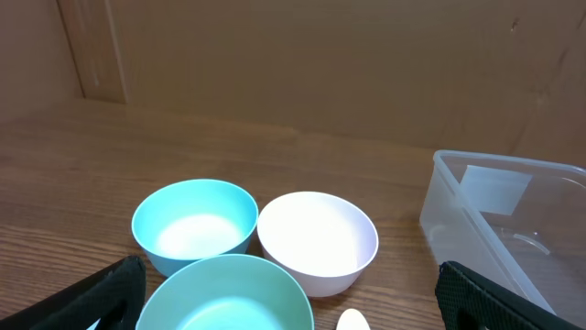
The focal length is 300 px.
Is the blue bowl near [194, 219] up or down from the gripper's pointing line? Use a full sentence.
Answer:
To aim directly at the blue bowl near [194, 219], the end effector must shift, in its own frame, down.
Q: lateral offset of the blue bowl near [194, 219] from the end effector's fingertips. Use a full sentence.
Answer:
The side-to-side move that centers the gripper on the blue bowl near [194, 219] is 0.116 meters to the left.
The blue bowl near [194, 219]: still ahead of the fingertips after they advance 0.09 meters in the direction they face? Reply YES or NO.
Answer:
YES
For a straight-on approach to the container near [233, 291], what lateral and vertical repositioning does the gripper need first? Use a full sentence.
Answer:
The lateral and vertical move bringing the gripper in line with the container near [233, 291] is 0.052 meters to the left and 0.139 meters down.
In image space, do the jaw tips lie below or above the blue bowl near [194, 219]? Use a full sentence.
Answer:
In the picture, the jaw tips are below the blue bowl near [194, 219].
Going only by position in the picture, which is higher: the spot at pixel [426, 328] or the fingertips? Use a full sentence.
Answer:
In the picture, the fingertips appear higher than the spot at pixel [426, 328].
